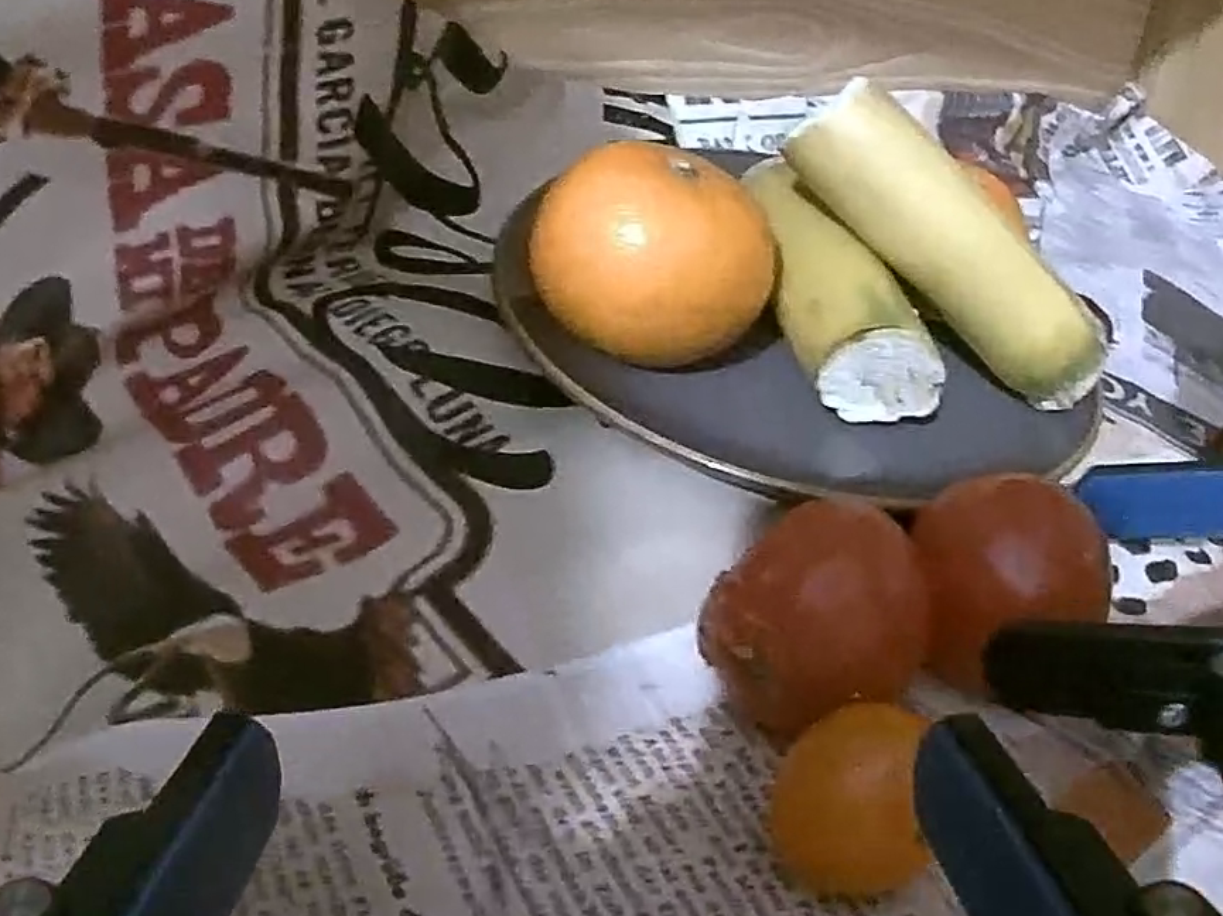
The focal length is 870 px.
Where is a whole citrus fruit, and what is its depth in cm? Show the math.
Pixel: (653, 253)
Edge pixels: (540, 199), (761, 310)
Span in pixels = √((761 − 540)² + (310 − 199)²) = 247 px
Actual span ≈ 6.5 cm
Depth = focal length × actual span / span in pixels = 870 × 6.5 / 247 = 22.9 cm
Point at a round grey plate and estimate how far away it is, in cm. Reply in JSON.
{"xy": [748, 420], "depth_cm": 22.9}
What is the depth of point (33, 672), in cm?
15.4
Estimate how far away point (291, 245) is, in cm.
25.4
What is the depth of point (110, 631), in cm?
16.5
